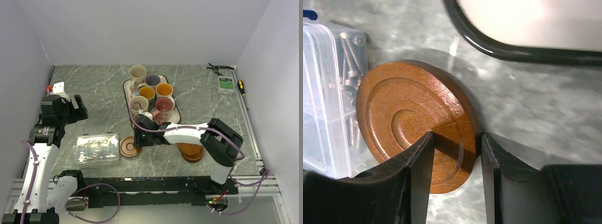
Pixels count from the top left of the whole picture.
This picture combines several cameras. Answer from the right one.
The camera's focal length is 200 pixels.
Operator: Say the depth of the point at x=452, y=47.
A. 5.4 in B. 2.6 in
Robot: A
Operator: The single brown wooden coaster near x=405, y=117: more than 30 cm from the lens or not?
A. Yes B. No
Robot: B
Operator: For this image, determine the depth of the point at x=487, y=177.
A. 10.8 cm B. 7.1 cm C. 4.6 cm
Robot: A
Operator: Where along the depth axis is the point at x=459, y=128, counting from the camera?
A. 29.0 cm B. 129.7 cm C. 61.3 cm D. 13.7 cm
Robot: D
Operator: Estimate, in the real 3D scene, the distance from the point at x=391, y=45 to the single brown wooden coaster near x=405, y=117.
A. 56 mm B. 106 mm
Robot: A
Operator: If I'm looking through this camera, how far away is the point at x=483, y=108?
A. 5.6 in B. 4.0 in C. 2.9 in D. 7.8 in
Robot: A
